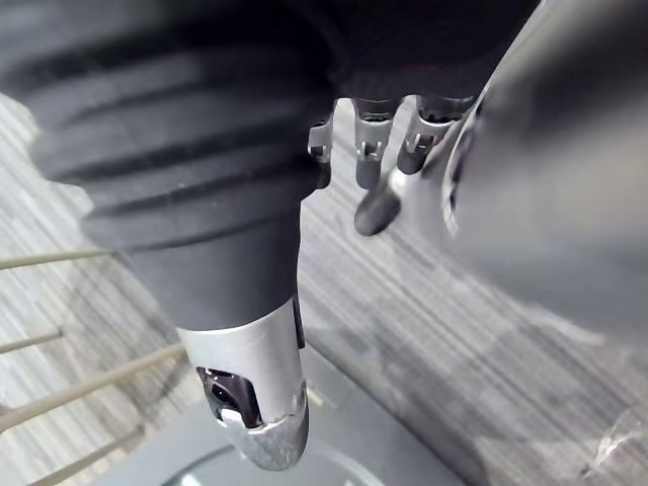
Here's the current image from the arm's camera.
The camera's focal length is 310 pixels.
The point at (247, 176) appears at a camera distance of 0.050 meters.
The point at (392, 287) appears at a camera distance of 0.598 meters.
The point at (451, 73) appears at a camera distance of 0.080 meters.
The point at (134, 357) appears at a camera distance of 0.870 meters.
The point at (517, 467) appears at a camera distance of 0.562 meters.
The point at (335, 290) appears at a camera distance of 0.639 meters.
